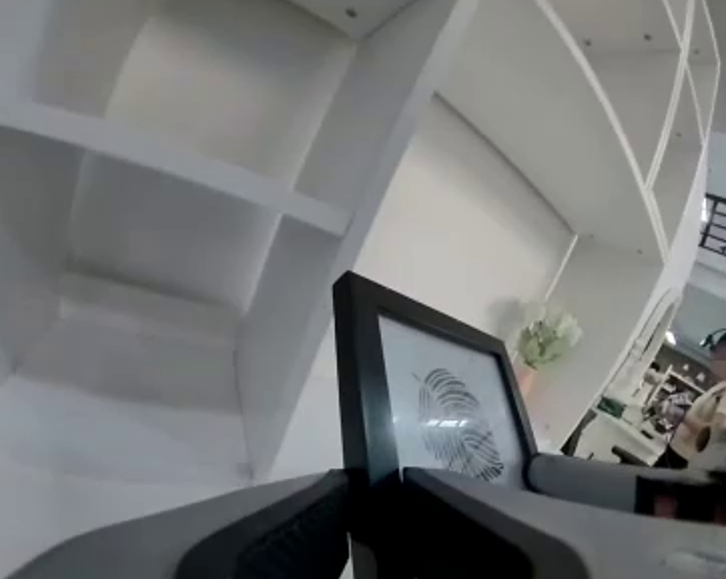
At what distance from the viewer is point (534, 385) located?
2.270ft

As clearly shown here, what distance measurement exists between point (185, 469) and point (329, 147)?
1.103 ft

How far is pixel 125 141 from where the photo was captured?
0.132m

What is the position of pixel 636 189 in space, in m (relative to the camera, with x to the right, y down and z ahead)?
(0.408, -0.163, 0.353)

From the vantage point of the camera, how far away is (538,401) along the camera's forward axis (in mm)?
668

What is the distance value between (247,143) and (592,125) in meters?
0.432

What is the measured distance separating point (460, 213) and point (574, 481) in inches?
19.42

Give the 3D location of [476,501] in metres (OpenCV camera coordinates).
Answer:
(0.030, 0.057, 0.067)

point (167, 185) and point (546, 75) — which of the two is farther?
point (167, 185)

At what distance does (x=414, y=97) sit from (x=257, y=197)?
0.390ft

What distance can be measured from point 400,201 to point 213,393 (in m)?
0.390

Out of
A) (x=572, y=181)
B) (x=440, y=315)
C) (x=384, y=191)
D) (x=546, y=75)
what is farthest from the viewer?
(x=572, y=181)

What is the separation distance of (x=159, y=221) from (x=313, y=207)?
288 millimetres

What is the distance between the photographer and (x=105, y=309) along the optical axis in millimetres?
339

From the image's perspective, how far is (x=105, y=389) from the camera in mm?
253

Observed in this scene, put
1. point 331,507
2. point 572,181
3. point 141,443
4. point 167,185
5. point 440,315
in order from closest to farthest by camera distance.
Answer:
point 331,507 < point 440,315 < point 141,443 < point 167,185 < point 572,181

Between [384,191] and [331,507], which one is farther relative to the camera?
[384,191]

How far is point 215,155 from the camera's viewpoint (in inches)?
13.99

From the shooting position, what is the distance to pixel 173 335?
1.269ft

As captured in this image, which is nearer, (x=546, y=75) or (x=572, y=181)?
(x=546, y=75)

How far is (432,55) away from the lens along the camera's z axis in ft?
0.577

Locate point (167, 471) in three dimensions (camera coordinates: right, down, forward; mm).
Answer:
(-174, 155, 212)

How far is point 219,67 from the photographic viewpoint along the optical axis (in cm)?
31.8
